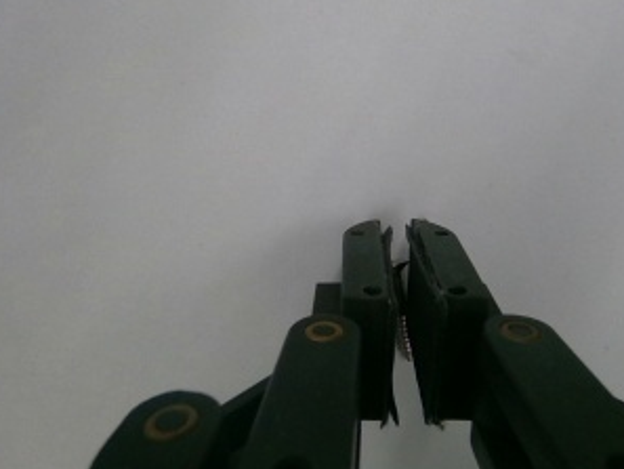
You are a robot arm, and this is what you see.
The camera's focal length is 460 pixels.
depth to the spot at (494, 177) (cm) = 11.1
the spot at (72, 297) camera distance (cm) = 10.8
camera-to-spot at (587, 198) distance (cm) = 11.2
camera-to-spot at (116, 396) distance (cm) = 10.7
camera-to-spot at (333, 257) distance (cm) = 10.9
